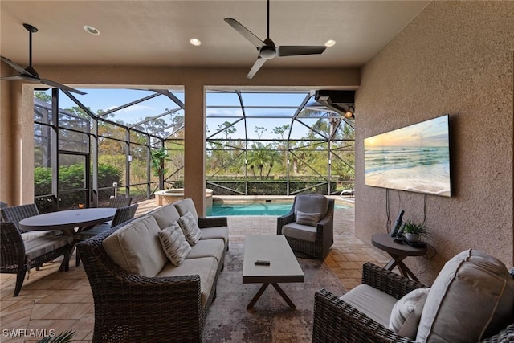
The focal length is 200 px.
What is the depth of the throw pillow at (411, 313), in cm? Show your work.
Edges: (426, 287), (410, 339)
Real size ≈ 29.0 cm
Apparent size = √((426 - 410)² + (339 - 287)²) = 54 px
Depth = focal length · real size / apparent size = 200 · 29.0 / 54 = 107.4 cm
